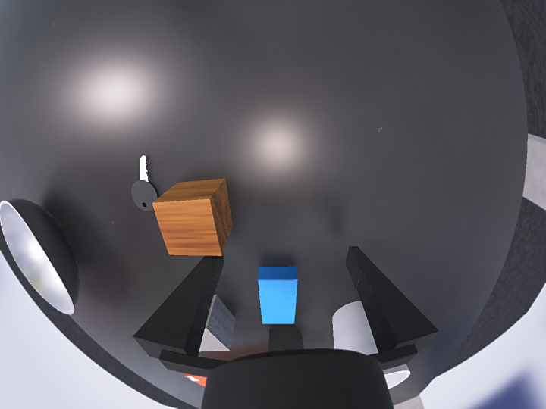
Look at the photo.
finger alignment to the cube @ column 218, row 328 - Left: 5.9 cm / down: 8.0 cm
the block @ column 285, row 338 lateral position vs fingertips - Right: 0.4 cm
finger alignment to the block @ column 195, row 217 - Left: 5.2 cm / up: 3.8 cm
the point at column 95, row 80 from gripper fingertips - 20.7 cm
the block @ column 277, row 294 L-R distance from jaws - Left: 0.5 cm
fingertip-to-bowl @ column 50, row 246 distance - 22.3 cm
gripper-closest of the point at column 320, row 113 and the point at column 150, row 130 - The point at column 320, row 113
